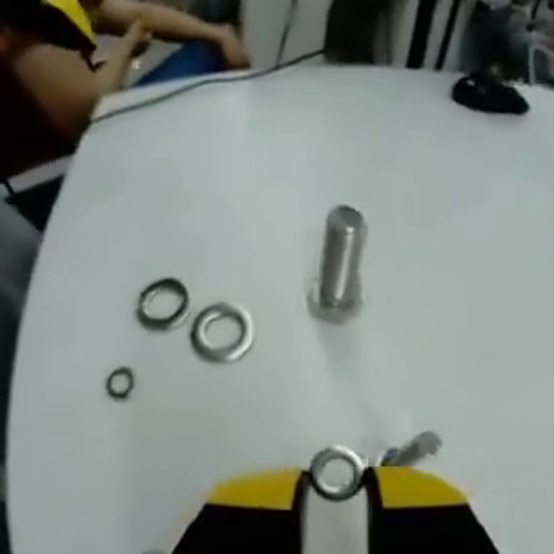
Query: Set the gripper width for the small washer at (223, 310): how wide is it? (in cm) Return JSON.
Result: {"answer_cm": 3.4}
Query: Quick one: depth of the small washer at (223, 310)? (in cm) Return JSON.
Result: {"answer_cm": 21.8}
